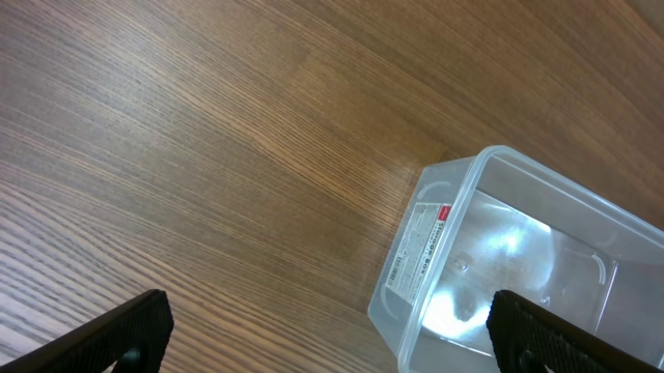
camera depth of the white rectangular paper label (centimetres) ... 27
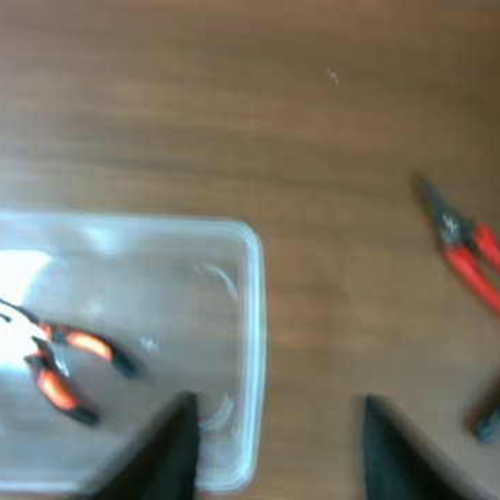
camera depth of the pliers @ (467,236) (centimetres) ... 43
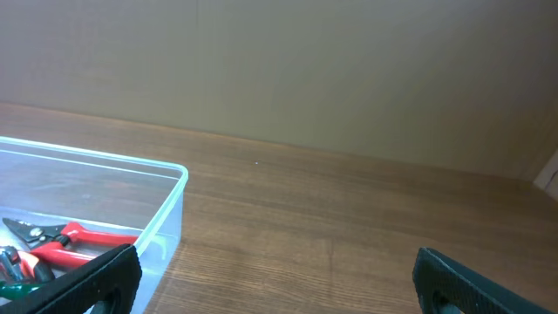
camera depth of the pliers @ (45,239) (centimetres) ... 31
